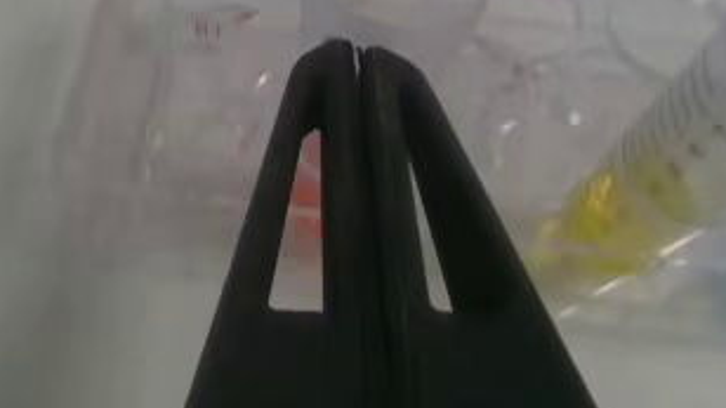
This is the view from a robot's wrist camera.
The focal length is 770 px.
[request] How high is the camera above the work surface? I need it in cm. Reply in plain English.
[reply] The camera is at 22.3 cm.
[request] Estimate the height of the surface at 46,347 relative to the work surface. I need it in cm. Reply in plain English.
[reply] Its height is 0.0 cm.
